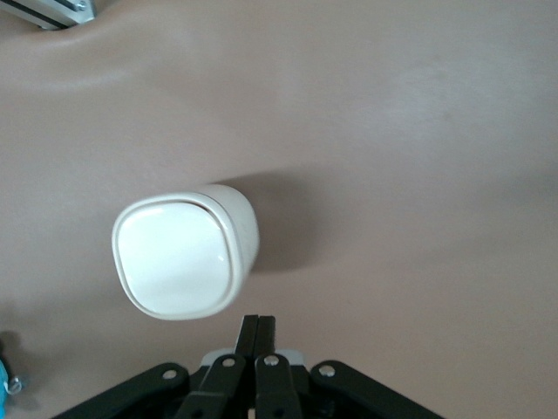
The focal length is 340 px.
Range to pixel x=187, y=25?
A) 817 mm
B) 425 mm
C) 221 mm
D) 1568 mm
B

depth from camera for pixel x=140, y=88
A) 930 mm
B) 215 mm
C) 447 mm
C

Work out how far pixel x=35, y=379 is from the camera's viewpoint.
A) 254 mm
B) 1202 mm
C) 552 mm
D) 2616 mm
C

